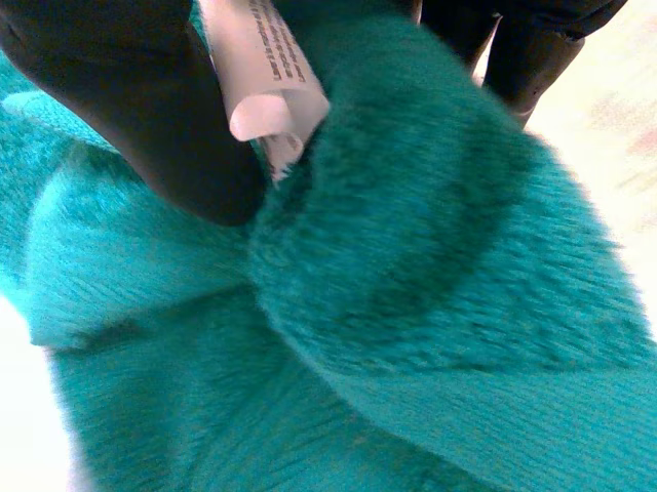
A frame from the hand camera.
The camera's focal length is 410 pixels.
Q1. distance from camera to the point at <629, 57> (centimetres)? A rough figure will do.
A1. approximately 47 cm

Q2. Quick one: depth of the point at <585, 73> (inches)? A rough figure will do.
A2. approximately 19 in

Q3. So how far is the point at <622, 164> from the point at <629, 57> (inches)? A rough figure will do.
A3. approximately 5 in

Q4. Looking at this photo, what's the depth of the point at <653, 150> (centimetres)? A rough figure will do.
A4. approximately 48 cm

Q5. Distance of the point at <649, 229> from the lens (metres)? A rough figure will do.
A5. approximately 0.51 m

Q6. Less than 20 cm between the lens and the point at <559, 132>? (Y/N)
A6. N

